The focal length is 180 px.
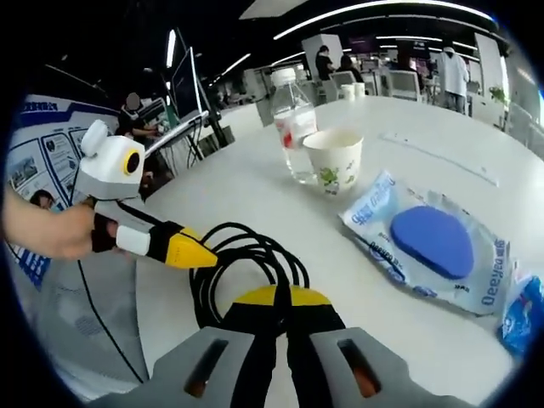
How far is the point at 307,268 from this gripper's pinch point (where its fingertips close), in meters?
0.049

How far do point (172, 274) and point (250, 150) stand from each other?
39.0 cm

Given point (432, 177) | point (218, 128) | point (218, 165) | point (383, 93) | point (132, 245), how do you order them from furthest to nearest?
point (383, 93) → point (218, 128) → point (218, 165) → point (432, 177) → point (132, 245)

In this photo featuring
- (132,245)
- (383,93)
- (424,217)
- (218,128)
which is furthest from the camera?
(383,93)

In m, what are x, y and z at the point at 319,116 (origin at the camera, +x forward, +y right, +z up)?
(0.599, 0.142, 0.340)

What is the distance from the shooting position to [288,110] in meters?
0.211

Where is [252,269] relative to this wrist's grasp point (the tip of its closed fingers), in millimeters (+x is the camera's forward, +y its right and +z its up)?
(62, -43, -14)

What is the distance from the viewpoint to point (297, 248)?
0.195 m

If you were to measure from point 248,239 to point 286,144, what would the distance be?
5.57 inches

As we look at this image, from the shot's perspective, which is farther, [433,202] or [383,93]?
[383,93]

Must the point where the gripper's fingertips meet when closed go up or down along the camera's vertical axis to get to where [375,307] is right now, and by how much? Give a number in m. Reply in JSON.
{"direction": "down", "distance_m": 0.031}

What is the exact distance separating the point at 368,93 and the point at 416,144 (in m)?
2.943

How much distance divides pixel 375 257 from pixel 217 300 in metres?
0.169

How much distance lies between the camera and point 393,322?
0.104 m

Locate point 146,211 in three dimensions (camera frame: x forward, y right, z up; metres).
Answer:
(0.165, -0.156, -0.005)

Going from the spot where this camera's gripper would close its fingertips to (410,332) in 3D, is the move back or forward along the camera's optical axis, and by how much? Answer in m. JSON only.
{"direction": "back", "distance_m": 0.038}

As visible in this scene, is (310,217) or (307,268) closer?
(307,268)

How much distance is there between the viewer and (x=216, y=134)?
0.671 meters

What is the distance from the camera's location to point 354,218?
0.183 metres

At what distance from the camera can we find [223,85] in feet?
12.843

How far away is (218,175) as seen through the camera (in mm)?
419

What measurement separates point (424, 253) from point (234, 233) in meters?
0.235

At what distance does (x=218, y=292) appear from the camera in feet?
0.573

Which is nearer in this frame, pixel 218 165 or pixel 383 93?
pixel 218 165

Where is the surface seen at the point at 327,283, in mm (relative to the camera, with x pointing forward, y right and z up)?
(154, 44, -72)

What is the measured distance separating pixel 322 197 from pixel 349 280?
129mm

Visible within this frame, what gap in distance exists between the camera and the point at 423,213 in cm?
15.6
